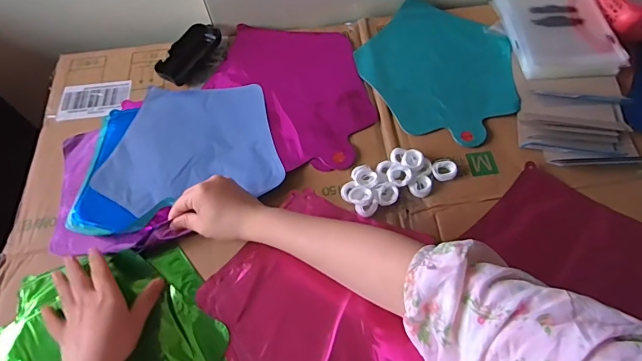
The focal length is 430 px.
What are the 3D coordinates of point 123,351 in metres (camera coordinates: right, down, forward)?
(-0.190, 0.164, 0.434)

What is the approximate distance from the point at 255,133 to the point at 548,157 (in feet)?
1.259

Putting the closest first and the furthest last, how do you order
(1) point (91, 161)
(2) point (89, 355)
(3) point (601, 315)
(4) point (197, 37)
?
(3) point (601, 315) → (2) point (89, 355) → (1) point (91, 161) → (4) point (197, 37)

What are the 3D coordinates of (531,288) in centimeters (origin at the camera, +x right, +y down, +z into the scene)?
(15.3, 7.8, 32.1)

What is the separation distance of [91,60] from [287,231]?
47.3cm

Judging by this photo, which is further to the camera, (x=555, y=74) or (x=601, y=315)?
(x=555, y=74)

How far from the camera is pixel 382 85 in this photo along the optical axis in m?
0.616

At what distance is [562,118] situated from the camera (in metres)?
0.581

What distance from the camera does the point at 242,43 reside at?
67.2 cm

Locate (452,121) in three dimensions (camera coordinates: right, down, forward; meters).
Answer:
(0.180, -0.082, 0.587)

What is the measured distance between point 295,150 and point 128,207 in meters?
0.220

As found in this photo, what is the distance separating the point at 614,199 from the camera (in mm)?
533

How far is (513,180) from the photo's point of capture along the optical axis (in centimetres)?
55.2

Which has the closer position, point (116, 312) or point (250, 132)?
point (116, 312)

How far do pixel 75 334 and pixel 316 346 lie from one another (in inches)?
9.40

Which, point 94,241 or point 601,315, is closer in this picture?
point 601,315

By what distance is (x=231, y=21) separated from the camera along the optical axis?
0.674 meters

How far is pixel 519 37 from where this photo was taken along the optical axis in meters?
0.625

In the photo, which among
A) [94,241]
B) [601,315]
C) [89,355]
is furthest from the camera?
[94,241]

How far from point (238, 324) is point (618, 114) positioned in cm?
56.2

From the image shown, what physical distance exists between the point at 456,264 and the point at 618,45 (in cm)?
49.9

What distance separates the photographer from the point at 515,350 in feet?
0.995

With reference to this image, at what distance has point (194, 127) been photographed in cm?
60.0
